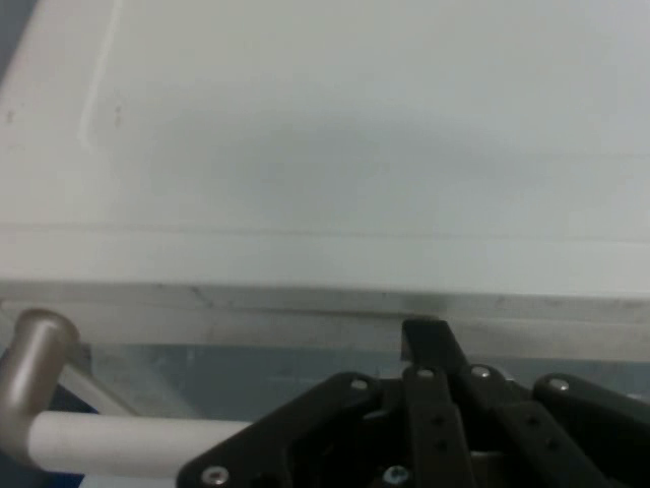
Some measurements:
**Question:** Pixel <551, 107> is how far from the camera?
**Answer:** Its depth is about 22.7 centimeters.

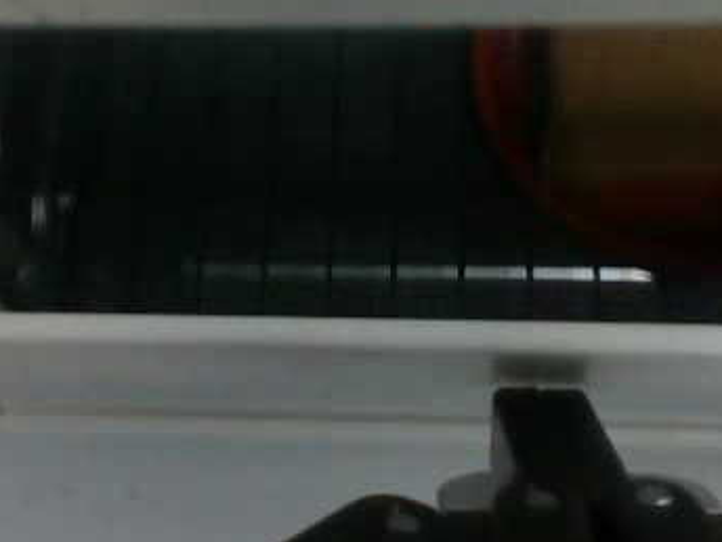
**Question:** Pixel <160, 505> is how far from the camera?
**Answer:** Its depth is about 47.1 centimeters.

